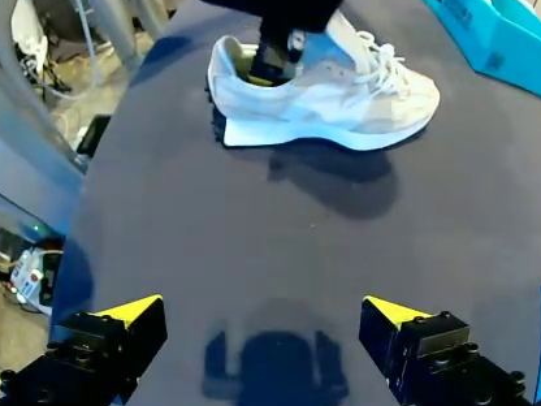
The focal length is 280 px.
The spot at (92, 262) has a depth from the camera of 27.4 cm.
The spot at (137, 94) sits 38.7 cm from the camera.
The spot at (73, 100) appears at a camera distance of 157.8 cm.
In the comparison between the spot at (446, 132) and the spot at (411, 279), the closer to the camera is the spot at (411, 279).
The straight-line distance between the spot at (137, 94) and the spot at (73, 100) is 184.3 cm.
